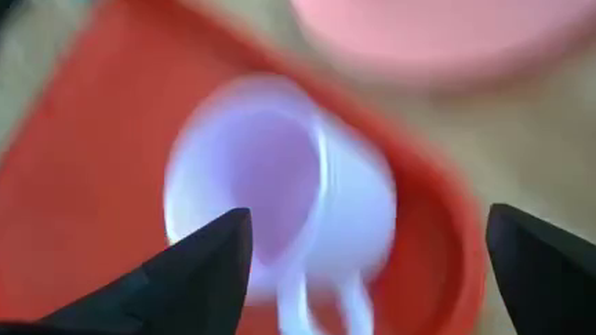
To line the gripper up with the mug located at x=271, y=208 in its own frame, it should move 4.1 cm to the left and 5.9 cm down.
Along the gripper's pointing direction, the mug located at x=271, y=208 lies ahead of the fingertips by 11.4 cm.
